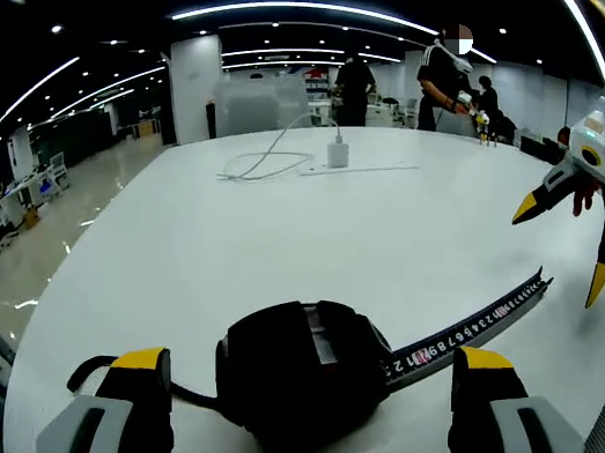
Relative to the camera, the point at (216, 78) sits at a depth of 3.91m.
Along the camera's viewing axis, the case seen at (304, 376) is 0.08m out.
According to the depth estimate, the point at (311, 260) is 0.26m from the camera.
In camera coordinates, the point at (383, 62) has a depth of 5.34m.
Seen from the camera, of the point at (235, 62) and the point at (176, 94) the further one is the point at (235, 62).
